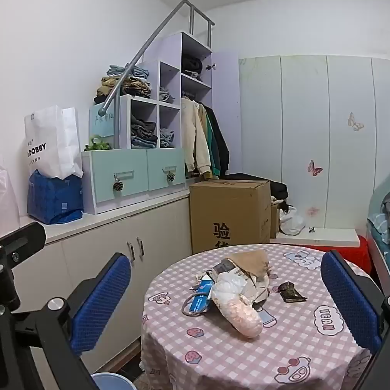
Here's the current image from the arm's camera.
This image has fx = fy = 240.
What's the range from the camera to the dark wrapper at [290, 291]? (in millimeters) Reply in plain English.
The distance between the lens and the dark wrapper at [290, 291] is 476 millimeters.
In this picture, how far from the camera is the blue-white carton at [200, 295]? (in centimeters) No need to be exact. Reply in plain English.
In camera coordinates, the blue-white carton at [200, 295] has a depth of 49 centimeters.
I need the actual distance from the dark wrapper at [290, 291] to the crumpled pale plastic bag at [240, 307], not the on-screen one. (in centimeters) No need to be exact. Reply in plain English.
In the real scene, the dark wrapper at [290, 291] and the crumpled pale plastic bag at [240, 307] are separated by 17 centimeters, point to point.
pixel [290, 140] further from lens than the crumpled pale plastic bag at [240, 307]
yes
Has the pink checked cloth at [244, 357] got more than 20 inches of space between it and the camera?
no
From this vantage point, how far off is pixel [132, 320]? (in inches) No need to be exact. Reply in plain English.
Pixel [132, 320] sits 44 inches from the camera.
